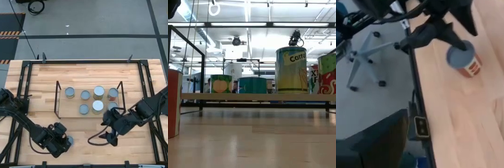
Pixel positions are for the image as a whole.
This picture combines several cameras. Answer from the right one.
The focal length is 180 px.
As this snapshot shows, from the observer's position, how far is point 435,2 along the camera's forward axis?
0.929 feet

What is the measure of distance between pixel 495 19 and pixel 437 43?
156mm

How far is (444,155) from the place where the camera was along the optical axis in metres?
0.364

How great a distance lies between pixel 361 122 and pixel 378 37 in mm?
904

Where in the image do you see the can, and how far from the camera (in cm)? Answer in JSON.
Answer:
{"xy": [463, 61], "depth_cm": 34.5}

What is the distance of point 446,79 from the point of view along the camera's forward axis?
41.8cm

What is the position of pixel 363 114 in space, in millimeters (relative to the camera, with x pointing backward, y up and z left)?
(-1756, -283, 516)

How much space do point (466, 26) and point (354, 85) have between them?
178.9 centimetres

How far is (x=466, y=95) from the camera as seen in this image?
1.240ft

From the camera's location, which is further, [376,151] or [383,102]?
[383,102]

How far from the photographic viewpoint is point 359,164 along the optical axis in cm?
6.2

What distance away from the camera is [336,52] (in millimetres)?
1470

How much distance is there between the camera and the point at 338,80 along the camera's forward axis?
6.999 feet

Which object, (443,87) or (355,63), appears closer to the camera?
(443,87)

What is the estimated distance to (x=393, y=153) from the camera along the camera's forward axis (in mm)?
88

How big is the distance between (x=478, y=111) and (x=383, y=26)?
1873 millimetres

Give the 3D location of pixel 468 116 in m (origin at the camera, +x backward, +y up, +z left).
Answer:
(-0.360, -0.068, -0.102)

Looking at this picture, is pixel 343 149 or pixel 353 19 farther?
pixel 353 19
